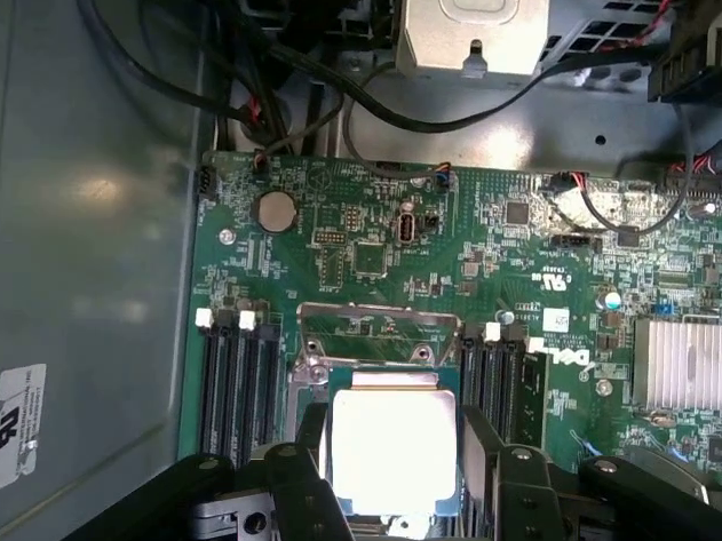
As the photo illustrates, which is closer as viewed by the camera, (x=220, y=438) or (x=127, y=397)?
(x=127, y=397)

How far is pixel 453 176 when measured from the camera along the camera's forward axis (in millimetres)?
233

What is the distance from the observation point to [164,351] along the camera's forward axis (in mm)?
207

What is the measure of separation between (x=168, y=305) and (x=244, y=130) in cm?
10.5

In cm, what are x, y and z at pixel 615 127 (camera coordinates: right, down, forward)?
(14.1, -7.9, 24.9)

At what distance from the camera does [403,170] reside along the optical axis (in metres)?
0.23

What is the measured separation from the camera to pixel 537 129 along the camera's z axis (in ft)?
0.81

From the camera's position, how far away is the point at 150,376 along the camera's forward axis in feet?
0.64

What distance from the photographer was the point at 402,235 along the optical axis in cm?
22.1

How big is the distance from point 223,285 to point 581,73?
0.730 ft

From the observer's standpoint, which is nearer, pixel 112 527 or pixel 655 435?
pixel 112 527

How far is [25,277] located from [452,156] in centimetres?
20.0

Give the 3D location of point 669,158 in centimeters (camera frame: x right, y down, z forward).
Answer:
(17.1, -6.2, 24.8)

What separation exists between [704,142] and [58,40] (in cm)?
29.1

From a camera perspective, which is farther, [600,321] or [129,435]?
[600,321]

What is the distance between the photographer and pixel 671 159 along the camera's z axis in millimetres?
248

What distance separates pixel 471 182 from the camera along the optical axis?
0.763 feet
